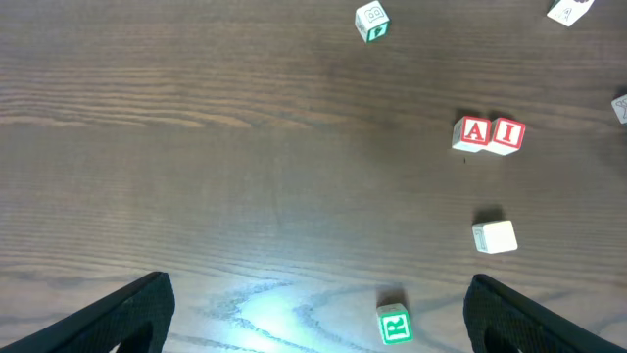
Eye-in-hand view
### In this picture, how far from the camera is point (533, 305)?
Around 2.8 in.

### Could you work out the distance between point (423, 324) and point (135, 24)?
Around 20.5 in.

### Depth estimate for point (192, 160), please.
Around 15.4 in.

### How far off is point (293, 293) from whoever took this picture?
Around 14.2 in.

